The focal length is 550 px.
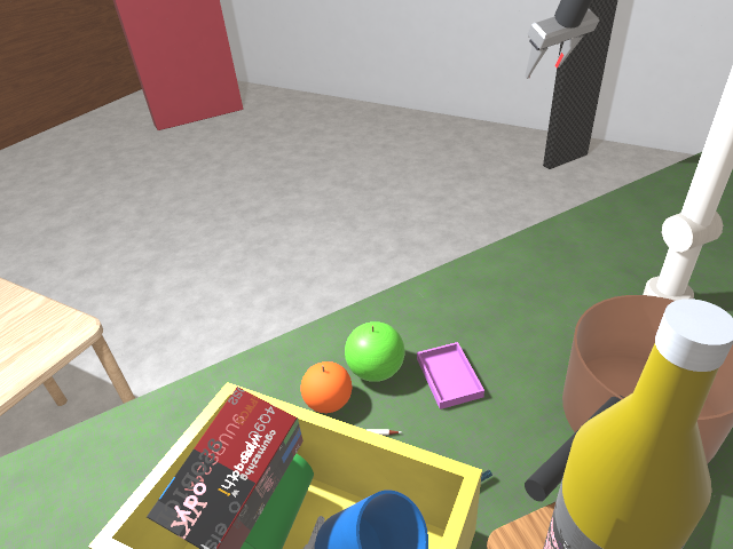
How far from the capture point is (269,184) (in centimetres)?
261.3

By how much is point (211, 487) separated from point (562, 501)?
0.293 m

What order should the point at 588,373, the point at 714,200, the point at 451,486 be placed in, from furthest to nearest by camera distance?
the point at 714,200 > the point at 588,373 > the point at 451,486

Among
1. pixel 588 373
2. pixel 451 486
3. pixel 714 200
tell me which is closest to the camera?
pixel 451 486

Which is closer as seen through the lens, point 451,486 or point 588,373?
point 451,486

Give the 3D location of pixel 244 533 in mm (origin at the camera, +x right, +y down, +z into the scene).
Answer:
(-111, 238, 511)

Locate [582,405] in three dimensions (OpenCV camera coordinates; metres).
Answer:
(0.260, 0.158, 0.645)

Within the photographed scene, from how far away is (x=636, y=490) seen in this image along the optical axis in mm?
277

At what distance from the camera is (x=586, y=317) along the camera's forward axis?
27.30 inches

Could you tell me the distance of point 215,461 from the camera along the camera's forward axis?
0.487 m

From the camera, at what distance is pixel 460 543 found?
49.6 centimetres

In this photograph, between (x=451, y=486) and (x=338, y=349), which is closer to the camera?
(x=451, y=486)

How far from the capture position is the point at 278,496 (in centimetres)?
56.8

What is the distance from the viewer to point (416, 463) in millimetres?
541

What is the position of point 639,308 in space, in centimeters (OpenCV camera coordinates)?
(36.7, 4.5, 71.4)

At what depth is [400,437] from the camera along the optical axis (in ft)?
2.292

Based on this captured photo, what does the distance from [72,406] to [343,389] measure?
4.141ft

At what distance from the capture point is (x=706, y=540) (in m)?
0.565

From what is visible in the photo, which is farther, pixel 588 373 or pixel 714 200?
pixel 714 200

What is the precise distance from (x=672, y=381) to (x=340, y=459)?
16.65 inches

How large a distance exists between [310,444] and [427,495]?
13.9 centimetres

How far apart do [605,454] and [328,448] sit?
0.366m

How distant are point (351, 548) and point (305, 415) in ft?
0.515
